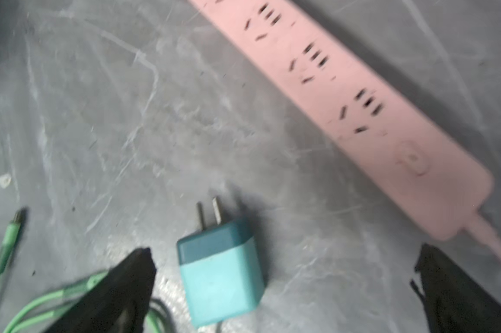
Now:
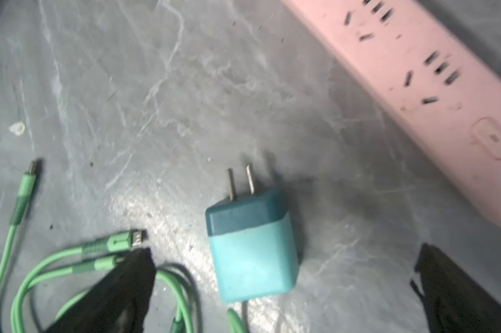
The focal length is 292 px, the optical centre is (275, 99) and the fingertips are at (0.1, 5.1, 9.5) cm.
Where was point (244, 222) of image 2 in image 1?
[211, 249]
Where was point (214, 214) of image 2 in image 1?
[184, 244]
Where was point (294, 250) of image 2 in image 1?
[258, 273]
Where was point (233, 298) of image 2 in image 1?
[202, 322]
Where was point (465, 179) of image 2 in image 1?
[394, 194]
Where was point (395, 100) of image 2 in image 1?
[333, 131]
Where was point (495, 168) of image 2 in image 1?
[416, 182]
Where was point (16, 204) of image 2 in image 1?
[0, 253]
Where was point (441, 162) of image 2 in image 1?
[375, 181]
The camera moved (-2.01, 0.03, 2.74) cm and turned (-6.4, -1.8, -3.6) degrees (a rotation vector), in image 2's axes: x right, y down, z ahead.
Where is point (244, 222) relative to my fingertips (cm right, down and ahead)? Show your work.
Match in image 1: (211, 249)
Lens distortion: small
Without the rotation = (211, 249) rotated by (6.4, 1.8, 3.6) degrees = (216, 205)
Disparity in x = 216 - 244 = -28 px
Pixels from centre = 216 - 275 = -59 px
Depth = (focal length * move right - pixels from centre * move ahead) / disparity = (292 * (-2.01) - (-59) * 2.74) / (-28) = (-586.92 - (-161.66)) / (-28) = -425.26 / (-28) = 15.2 cm
Right of the camera ≈ -1.7 cm
Down from the camera ≈ 6.0 cm
From the fingertips = (right, down, depth) - fingertips = (-1.7, 6.0, 15.2) - (0.1, 5.1, 9.5) = (-1.8, 0.9, 5.7) cm
Between the fingers? no
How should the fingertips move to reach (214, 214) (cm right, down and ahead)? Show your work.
Match in image 1: (184, 244)
Lens distortion: small
Without the rotation = (184, 244) rotated by (6.4, 1.8, 3.6) degrees = (190, 199)
Disparity in x = 190 - 214 = -24 px
Pixels from centre = 190 - 275 = -85 px
Depth = (focal length * move right - pixels from centre * move ahead) / disparity = (292 * (-2.01) - (-85) * 2.74) / (-24) = (-586.92 - (-232.9)) / (-24) = -354.02 / (-24) = 14.8 cm
Right of the camera ≈ -3.1 cm
Down from the camera ≈ 5.5 cm
From the fingertips = (right, down, depth) - fingertips = (-3.1, 5.5, 14.8) - (0.1, 5.1, 9.5) = (-3.2, 0.4, 5.3) cm
Between the fingers? no
